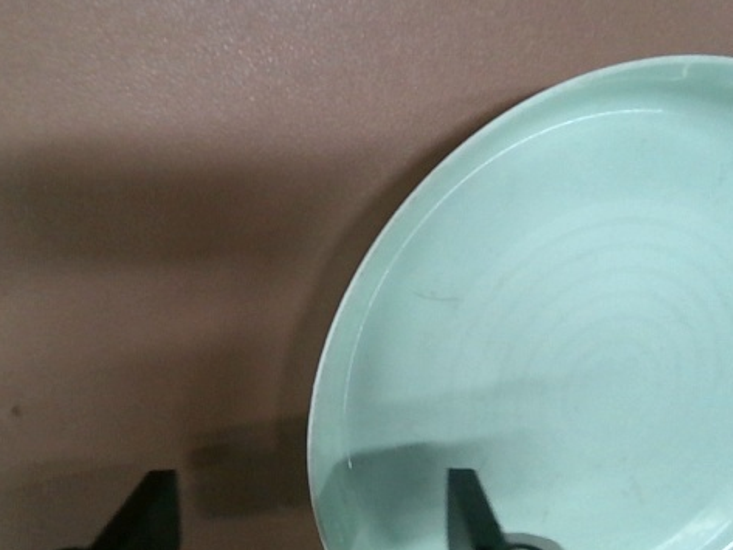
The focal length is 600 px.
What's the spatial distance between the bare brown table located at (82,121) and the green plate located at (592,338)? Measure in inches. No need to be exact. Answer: approx. 5 inches
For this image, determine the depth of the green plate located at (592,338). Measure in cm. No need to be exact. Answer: approx. 17 centimeters
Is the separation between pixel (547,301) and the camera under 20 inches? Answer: yep
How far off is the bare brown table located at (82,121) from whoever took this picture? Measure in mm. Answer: approx. 126 millimeters
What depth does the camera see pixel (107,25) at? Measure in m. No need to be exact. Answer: approx. 0.12 meters
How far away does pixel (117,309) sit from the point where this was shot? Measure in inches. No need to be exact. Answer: approx. 5 inches
